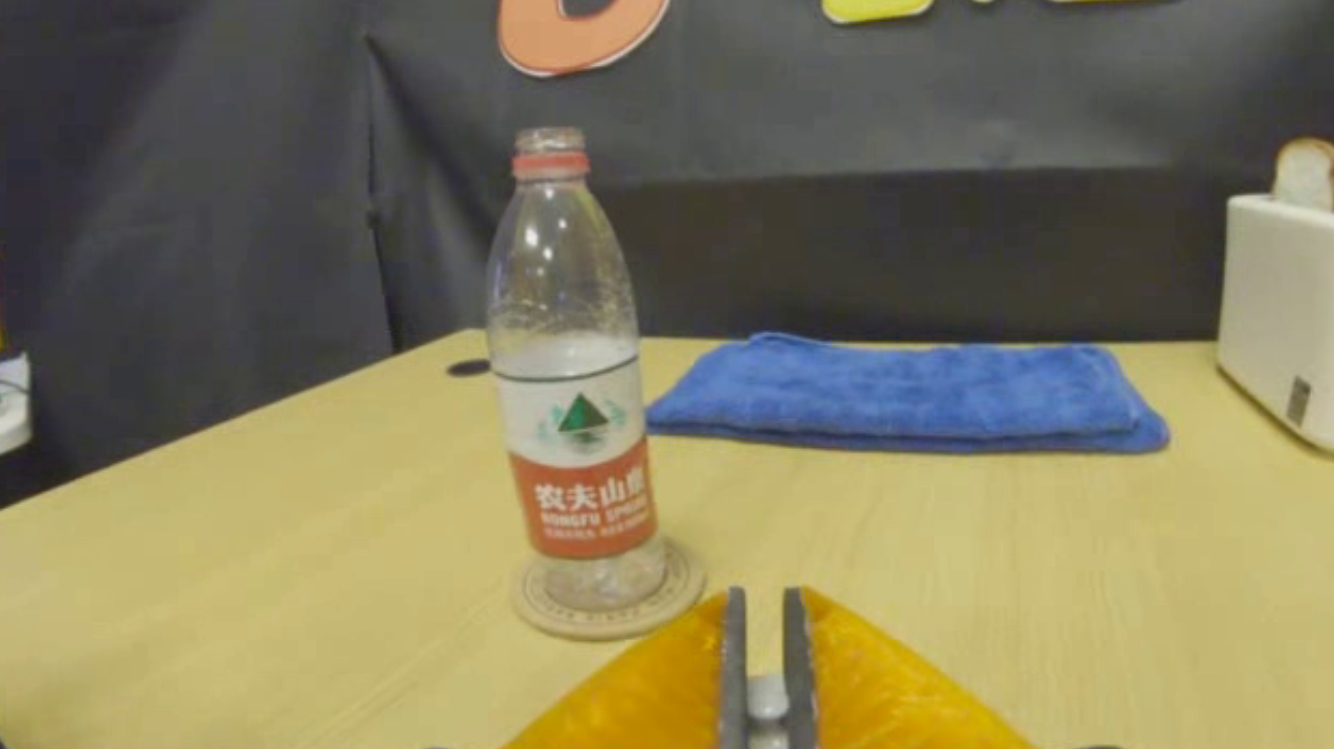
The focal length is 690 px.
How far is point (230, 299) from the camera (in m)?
0.740
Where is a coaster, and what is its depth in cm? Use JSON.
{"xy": [576, 625], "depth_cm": 26.1}
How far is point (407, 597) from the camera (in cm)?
28.0
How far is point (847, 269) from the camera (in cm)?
69.2
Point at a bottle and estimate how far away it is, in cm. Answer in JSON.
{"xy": [557, 271], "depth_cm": 23.5}
